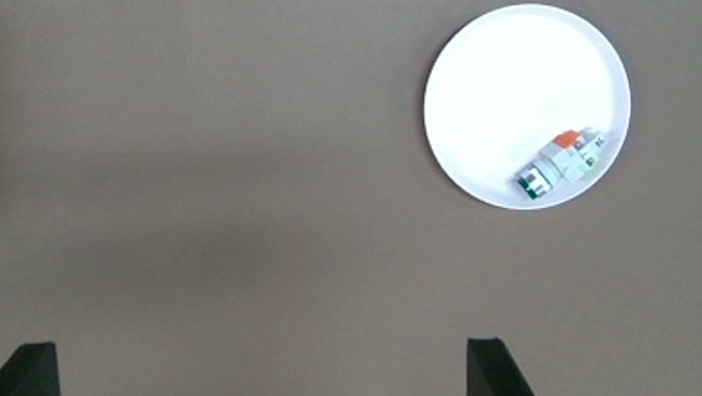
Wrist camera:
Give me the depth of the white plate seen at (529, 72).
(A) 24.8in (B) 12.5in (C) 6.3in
(A) 24.8in
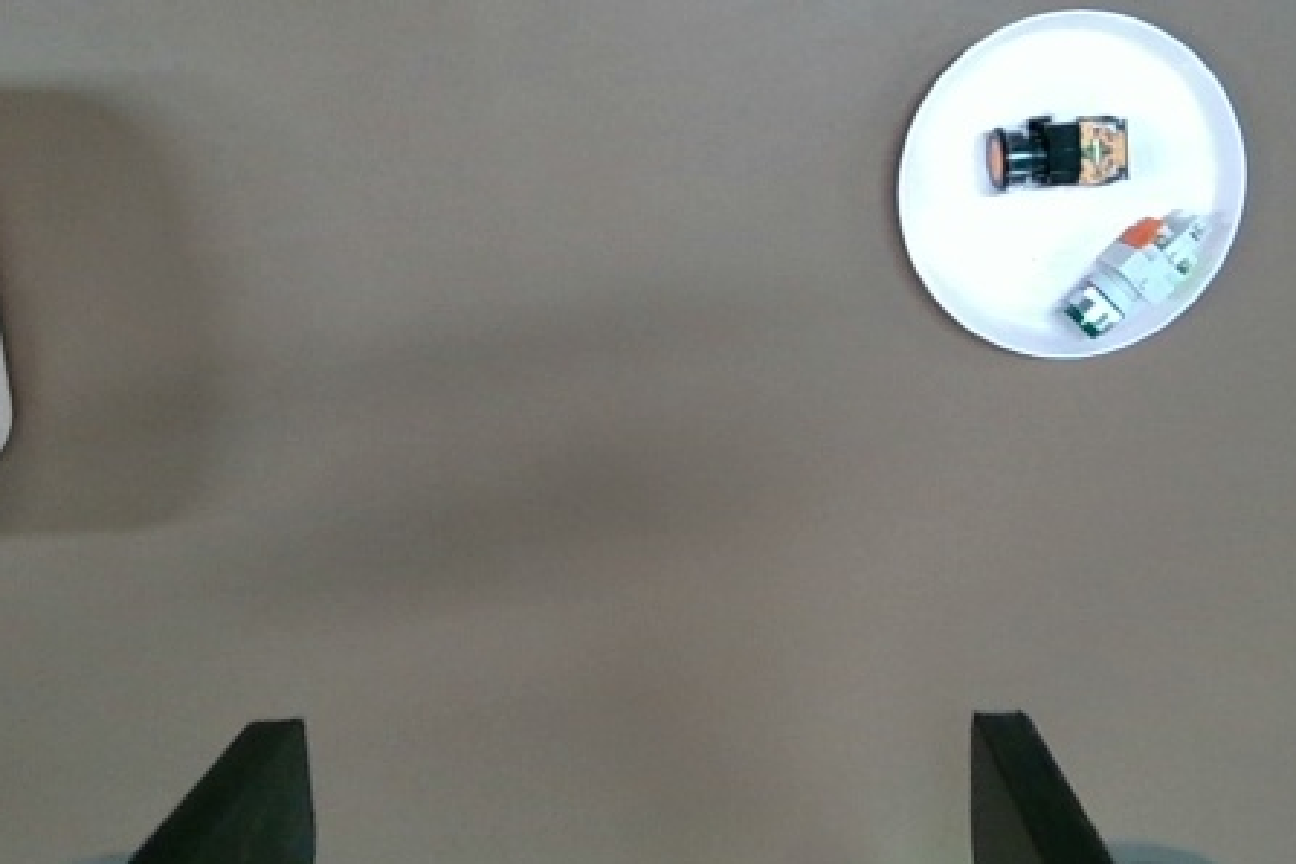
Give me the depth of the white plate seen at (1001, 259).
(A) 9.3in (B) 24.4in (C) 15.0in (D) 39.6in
(B) 24.4in
